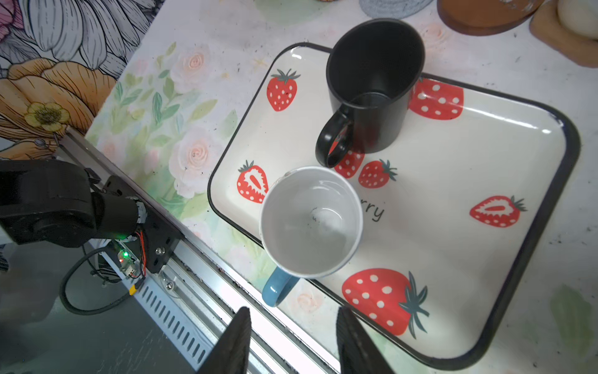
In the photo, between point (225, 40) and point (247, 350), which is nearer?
point (247, 350)

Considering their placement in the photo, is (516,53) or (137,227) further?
(137,227)

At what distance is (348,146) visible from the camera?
250 millimetres

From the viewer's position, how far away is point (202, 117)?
36.0 cm

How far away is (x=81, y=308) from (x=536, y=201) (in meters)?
0.634

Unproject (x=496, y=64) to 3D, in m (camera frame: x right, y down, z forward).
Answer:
(0.236, -0.145, 0.243)

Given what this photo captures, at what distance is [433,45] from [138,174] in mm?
494

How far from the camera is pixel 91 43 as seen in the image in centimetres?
44.3

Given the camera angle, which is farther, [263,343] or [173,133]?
[173,133]

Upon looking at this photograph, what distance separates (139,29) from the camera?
0.496 metres

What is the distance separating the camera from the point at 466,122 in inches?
9.31

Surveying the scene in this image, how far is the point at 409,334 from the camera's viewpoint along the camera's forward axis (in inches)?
8.28

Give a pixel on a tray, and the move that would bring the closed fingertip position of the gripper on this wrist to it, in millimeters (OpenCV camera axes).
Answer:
(469, 275), offset (178, 22, 115)

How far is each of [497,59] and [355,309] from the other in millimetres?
314

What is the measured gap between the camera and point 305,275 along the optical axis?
0.152 m

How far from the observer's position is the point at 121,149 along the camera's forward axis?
407 mm

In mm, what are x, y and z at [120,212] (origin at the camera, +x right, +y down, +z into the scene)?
(-239, 18, 291)

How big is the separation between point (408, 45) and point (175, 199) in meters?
0.359
